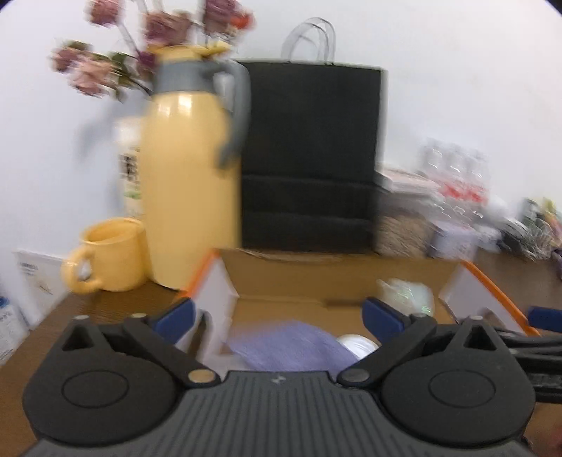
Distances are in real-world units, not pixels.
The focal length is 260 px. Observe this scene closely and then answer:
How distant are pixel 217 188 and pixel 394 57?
0.462 m

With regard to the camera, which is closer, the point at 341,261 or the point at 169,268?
the point at 341,261

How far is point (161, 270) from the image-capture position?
0.329 m

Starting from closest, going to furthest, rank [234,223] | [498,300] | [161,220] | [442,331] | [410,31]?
[442,331], [498,300], [161,220], [234,223], [410,31]

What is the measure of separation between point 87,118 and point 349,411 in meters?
0.758

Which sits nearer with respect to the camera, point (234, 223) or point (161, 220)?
point (161, 220)

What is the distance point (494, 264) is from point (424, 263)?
0.317 meters

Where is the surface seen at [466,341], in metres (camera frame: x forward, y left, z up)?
(0.068, -0.065, -0.037)

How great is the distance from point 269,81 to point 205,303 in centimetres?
35.0

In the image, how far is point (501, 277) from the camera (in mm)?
378

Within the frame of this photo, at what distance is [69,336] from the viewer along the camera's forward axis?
0.065 m

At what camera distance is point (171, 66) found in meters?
0.255

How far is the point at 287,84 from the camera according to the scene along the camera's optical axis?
377mm

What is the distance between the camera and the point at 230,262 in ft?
0.990

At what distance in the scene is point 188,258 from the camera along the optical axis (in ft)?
1.043

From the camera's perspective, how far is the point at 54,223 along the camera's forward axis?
607mm

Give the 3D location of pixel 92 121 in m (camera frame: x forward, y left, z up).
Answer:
(0.496, 0.475, 0.289)

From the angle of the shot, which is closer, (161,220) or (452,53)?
(161,220)

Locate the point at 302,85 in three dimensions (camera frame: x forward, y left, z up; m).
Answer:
(0.375, -0.037, 0.241)

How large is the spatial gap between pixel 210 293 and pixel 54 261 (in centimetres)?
81.1

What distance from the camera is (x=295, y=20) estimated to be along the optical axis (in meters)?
0.405

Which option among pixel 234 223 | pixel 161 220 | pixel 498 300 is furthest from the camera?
pixel 234 223

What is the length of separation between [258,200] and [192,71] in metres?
0.240
